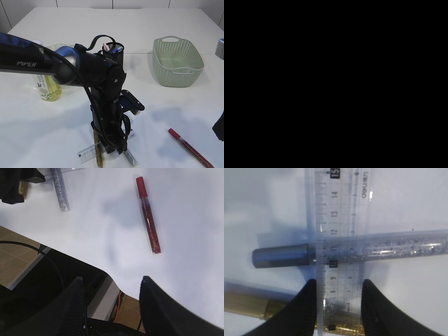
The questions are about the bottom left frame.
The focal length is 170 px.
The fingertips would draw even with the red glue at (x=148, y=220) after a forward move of 17.6 cm.
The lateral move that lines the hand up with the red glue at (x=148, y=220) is 6.6 cm to the right.
